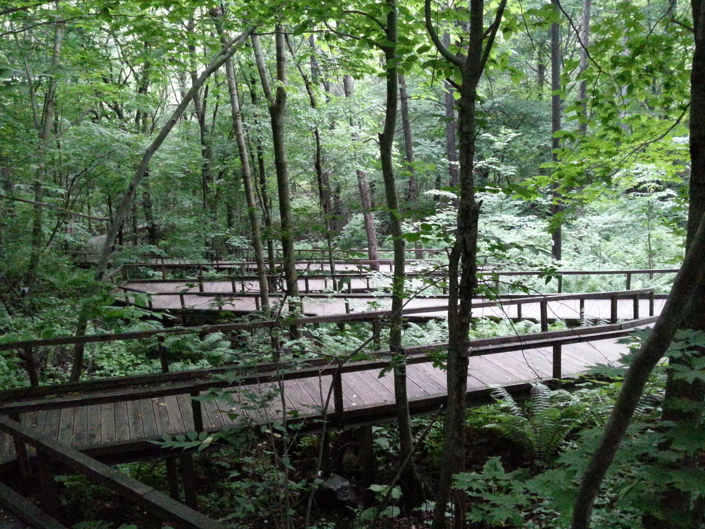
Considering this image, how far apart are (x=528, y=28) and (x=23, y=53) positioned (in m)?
8.42

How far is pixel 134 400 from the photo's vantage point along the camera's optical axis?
6.16 m

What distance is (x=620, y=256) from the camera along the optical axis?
1786 centimetres

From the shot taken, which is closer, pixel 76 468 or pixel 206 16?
pixel 76 468

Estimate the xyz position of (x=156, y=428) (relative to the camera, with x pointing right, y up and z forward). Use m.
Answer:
(-2.39, -2.00, 5.79)

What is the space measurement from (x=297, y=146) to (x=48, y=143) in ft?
31.0

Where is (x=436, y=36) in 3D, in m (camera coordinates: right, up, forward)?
(0.53, 1.44, 2.96)

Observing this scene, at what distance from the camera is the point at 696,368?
7.15 ft

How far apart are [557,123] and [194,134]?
53.9ft

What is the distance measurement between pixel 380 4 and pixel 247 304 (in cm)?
1127

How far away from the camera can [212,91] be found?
47.8 feet

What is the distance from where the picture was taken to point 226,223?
23683 mm

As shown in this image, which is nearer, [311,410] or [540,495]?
[540,495]

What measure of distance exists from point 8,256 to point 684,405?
1124 cm

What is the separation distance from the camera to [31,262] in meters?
9.74

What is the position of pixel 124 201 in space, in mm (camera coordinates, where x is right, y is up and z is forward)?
(-3267, 901, 6741)

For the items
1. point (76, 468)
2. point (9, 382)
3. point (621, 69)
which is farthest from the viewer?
point (9, 382)

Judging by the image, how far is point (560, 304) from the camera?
1235 centimetres

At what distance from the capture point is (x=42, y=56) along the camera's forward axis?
910 cm

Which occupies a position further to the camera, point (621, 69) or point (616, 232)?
point (616, 232)

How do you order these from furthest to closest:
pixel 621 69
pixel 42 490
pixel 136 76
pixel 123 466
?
pixel 136 76 > pixel 123 466 > pixel 621 69 > pixel 42 490

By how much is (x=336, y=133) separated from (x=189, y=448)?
11.6 m

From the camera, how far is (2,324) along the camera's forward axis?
29.2 ft
